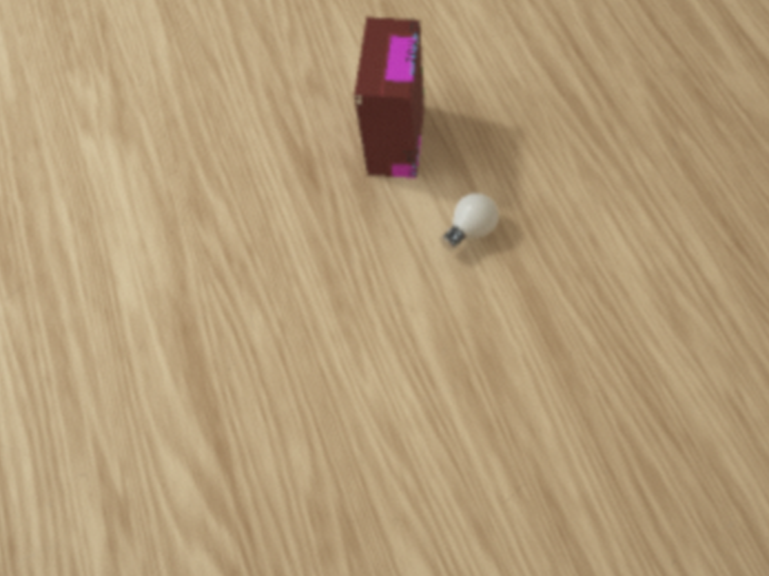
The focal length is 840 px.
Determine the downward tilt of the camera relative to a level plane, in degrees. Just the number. 63
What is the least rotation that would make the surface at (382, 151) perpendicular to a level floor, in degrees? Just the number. 0
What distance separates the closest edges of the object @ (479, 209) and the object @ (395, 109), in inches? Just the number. 1.8
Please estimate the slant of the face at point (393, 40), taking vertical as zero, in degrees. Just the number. 90
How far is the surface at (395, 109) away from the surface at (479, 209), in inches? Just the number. 3.5
